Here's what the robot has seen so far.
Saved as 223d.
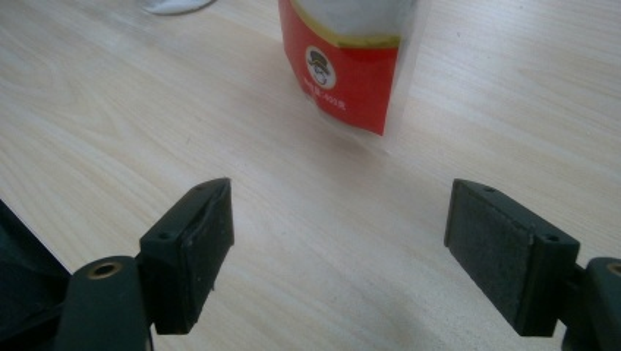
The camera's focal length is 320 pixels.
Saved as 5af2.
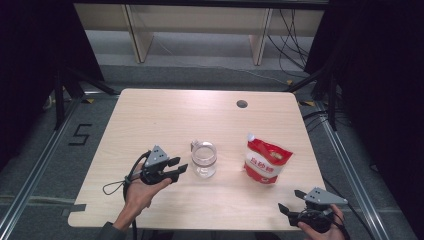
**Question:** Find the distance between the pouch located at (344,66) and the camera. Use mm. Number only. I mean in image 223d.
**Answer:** 143

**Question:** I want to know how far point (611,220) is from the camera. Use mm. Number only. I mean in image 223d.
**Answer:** 142

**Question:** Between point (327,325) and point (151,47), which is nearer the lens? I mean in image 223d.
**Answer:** point (327,325)

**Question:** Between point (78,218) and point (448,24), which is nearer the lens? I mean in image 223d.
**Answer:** point (78,218)

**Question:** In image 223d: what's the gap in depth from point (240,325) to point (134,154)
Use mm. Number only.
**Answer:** 56

